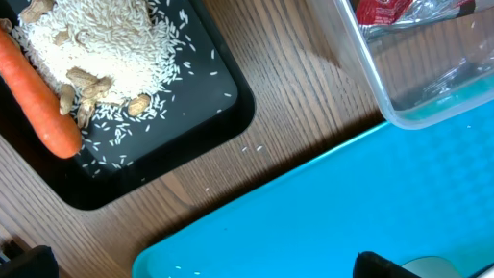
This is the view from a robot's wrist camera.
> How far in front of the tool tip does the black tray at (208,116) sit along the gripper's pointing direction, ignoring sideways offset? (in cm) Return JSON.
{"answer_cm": 19.3}
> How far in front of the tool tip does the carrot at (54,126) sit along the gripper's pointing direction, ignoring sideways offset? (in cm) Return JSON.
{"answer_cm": 16.7}
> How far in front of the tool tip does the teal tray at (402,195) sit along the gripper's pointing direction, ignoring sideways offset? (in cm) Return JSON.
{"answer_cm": 19.0}
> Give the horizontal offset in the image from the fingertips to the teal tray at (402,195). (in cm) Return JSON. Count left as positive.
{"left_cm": -19.8}
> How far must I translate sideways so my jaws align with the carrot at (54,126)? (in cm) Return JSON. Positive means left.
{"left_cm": 12.4}
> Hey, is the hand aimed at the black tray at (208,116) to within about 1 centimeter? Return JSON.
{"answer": false}
